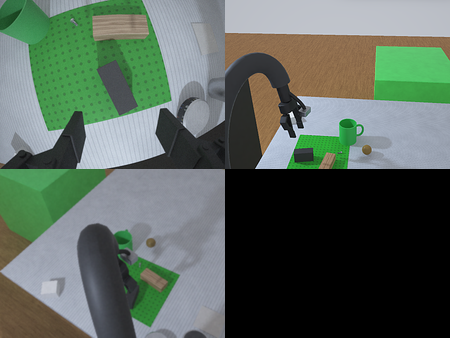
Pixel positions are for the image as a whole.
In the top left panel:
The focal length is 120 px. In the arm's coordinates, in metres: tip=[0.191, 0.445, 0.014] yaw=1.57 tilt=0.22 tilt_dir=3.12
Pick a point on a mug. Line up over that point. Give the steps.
Mug: at (26, 22)
Spot straight below the gripper: (115, 103)
Gap right in the image ≈ -0.150 m
Gap up in the image ≈ 0.137 m
Image right, in the arm's axes = (cos(yaw), sin(yaw)) = (cos(1.57), sin(1.57)) = (0.001, 1.000)
Image up, in the arm's axes = (-sin(yaw), cos(yaw)) = (-1.000, 0.001)
Move = gap right × image right + gap up × image up = -0.150 × (0.001, 1.000) + 0.137 × (-1.000, 0.001) = (-0.137, -0.150) m
Goal = tip + move = (0.191, 0.445) + (-0.137, -0.150) = (0.054, 0.295) m
Distance to move = √((-0.137)² + (-0.150)²) = 0.203 m
Lined up before the move (within 0.02 m)? 0.203 ≥ 0.02, so no
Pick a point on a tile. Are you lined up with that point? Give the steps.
Tile: at (205, 38)
Spot straight below the gripper: (115, 103)
Gap right in the image ≈ 0.246 m
Gap up in the image ≈ 0.145 m
Image right, in the arm's axes = (cos(yaw), sin(yaw)) = (cos(1.57), sin(1.57)) = (0.001, 1.000)
Image up, in the arm's axes = (-sin(yaw), cos(yaw)) = (-1.000, 0.001)
Move = gap right × image right + gap up × image up = 0.246 × (0.001, 1.000) + 0.145 × (-1.000, 0.001) = (-0.145, 0.246) m
Goal = tip + move = (0.191, 0.445) + (-0.145, 0.246) = (0.046, 0.691) m
Distance to move = √((-0.145)² + 0.246²) = 0.286 m
Lined up (within 0.02 m)? 0.286 ≥ 0.02, so no
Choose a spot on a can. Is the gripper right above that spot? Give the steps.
Can: at (193, 114)
Spot straight below the gripper: (115, 103)
Gap right in the image ≈ 0.165 m
Gap up in the image ≈ -0.038 m
Image right, in the arm's axes = (cos(yaw), sin(yaw)) = (cos(1.57), sin(1.57)) = (0.001, 1.000)
Image up, in the arm's axes = (-sin(yaw), cos(yaw)) = (-1.000, 0.001)
Move = gap right × image right + gap up × image up = 0.165 × (0.001, 1.000) + (-0.038) × (-1.000, 0.001) = (0.038, 0.165) m
Goal = tip + move = (0.191, 0.445) + (0.038, 0.165) = (0.229, 0.610) m
Distance to move = √(0.038² + 0.165²) = 0.169 m
Lined up (within 0.02 m)? 0.169 ≥ 0.02, so no
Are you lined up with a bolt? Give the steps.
Bolt: at (73, 22)
Spot straight below the gripper: (115, 103)
Gap right in the image ≈ -0.080 m
Gap up in the image ≈ 0.157 m
Image right, in the arm's axes = (cos(yaw), sin(yaw)) = (cos(1.57), sin(1.57)) = (0.001, 1.000)
Image up, in the arm's axes = (-sin(yaw), cos(yaw)) = (-1.000, 0.001)
Move = gap right × image right + gap up × image up = -0.080 × (0.001, 1.000) + 0.157 × (-1.000, 0.001) = (-0.157, -0.080) m
Goal = tip + move = (0.191, 0.445) + (-0.157, -0.080) = (0.034, 0.365) m
Distance to move = √((-0.157)² + (-0.080)²) = 0.176 m
Lined up (within 0.02 m)? 0.176 ≥ 0.02, so no
